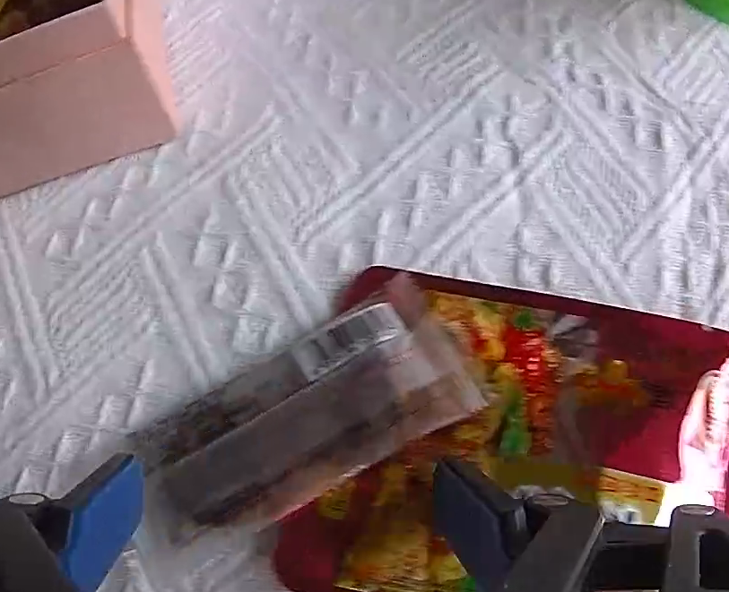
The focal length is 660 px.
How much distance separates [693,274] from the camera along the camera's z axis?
0.676ft

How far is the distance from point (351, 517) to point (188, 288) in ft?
0.302

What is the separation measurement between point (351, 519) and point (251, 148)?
0.440 feet

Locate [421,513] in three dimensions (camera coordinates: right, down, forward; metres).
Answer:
(0.016, 0.058, 0.172)

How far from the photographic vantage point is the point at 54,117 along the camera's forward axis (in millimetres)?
207

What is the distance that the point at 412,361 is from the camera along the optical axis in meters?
0.182

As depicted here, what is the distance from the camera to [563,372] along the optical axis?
186 mm

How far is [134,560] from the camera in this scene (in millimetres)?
179

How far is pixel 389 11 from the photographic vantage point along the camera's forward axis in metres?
0.257

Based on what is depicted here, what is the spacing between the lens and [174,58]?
0.255m

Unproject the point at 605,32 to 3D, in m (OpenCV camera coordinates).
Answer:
(0.102, -0.108, 0.249)

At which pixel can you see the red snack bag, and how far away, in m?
(535, 421), 0.181 m

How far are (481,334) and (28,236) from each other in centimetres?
16.6

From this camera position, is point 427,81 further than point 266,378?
Yes

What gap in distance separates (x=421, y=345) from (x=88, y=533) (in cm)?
11.2

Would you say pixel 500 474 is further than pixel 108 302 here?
No

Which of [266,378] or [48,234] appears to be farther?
[48,234]

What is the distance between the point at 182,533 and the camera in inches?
7.16
